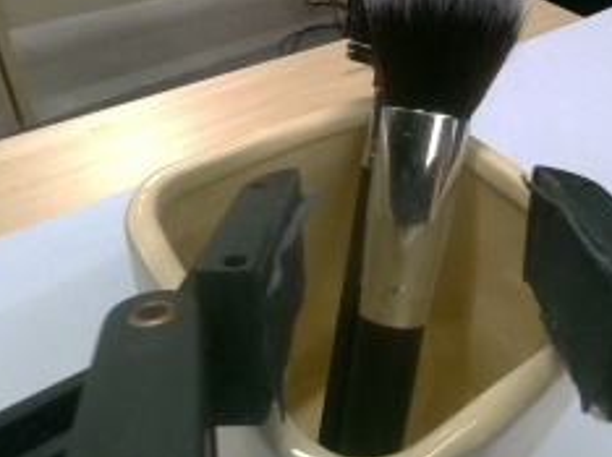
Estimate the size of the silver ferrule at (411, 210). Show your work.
Real size ≈ 4.6 cm
Edge pixels: (394, 324), (426, 112)
Size in the image = √((426 - 394)² + (324 - 112)²) = 214 px
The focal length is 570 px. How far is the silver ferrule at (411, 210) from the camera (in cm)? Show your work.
Distance = focal length × real size / size in the image = 570 × 4.6 / 214 = 12.3 cm
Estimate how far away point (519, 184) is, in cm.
12.1
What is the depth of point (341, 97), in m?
0.391
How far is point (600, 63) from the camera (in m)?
0.427
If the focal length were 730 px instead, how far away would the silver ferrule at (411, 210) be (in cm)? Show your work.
Distance = focal length × real size / size in the image = 730 × 4.6 / 214 = 15.7 cm
